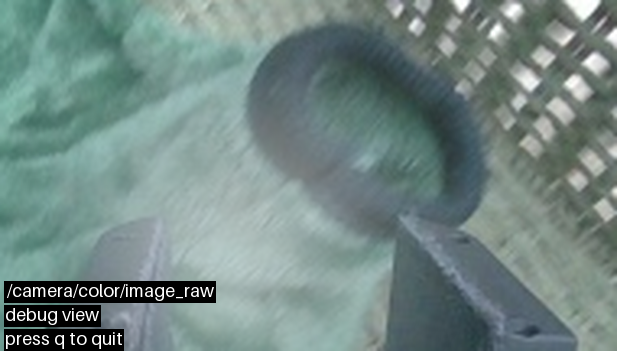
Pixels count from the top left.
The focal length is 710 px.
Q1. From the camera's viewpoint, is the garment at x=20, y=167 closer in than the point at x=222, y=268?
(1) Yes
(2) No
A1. 2

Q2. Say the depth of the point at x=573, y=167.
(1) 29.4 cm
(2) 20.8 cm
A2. 2

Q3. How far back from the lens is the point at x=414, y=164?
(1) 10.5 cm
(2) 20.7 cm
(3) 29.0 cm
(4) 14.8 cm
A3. 4

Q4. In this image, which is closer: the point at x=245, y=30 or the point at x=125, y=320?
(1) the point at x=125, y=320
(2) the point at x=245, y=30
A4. 1

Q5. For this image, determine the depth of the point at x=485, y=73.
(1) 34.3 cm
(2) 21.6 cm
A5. 2

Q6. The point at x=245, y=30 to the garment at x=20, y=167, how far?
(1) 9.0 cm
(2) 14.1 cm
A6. 1

